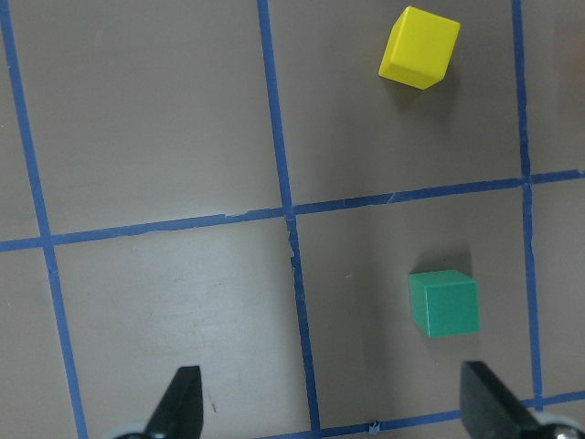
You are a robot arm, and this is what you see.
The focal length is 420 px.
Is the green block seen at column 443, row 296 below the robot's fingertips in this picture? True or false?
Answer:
False.
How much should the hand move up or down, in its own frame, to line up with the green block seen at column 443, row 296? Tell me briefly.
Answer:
It's 38 millimetres down.
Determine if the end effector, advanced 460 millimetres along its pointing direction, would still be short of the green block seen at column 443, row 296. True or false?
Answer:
False.
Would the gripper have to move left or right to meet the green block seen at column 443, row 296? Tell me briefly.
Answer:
Right.
